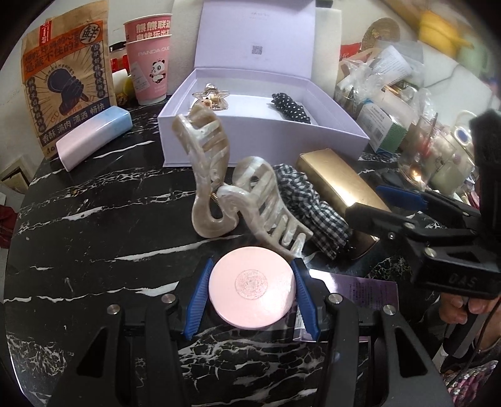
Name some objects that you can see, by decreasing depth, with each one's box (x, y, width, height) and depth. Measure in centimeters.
black polka dot scrunchie: [272, 93, 39, 31], 28.0 cm
gold star hair clip: [192, 83, 38, 28], 25.6 cm
green white box: [356, 101, 51, 52], 24.8 cm
gold box: [296, 149, 94, 110], 14.8 cm
black white checkered scrunchie: [273, 164, 79, 96], 13.2 cm
beige hair claw clip: [173, 104, 139, 156], 10.6 cm

